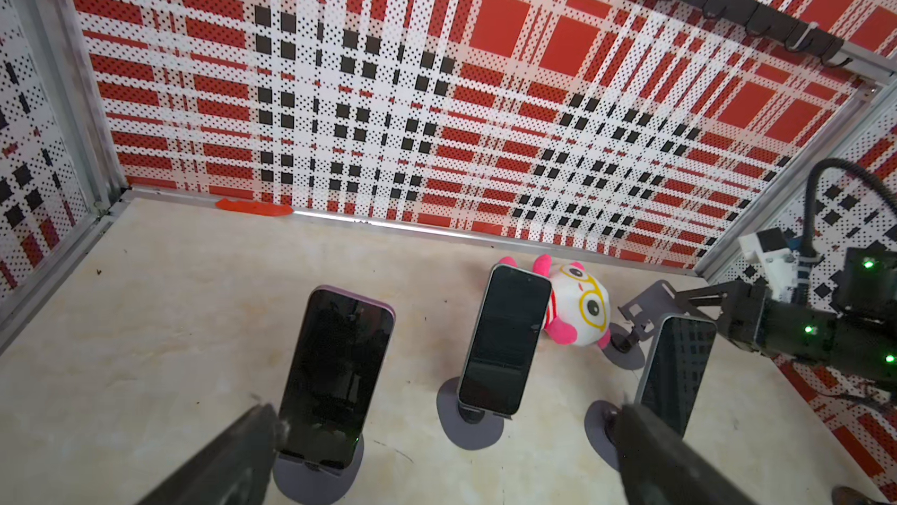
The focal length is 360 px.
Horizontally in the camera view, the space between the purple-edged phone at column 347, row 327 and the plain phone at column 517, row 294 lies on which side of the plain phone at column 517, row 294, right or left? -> left
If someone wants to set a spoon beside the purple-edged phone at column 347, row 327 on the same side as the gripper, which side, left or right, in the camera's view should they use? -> right
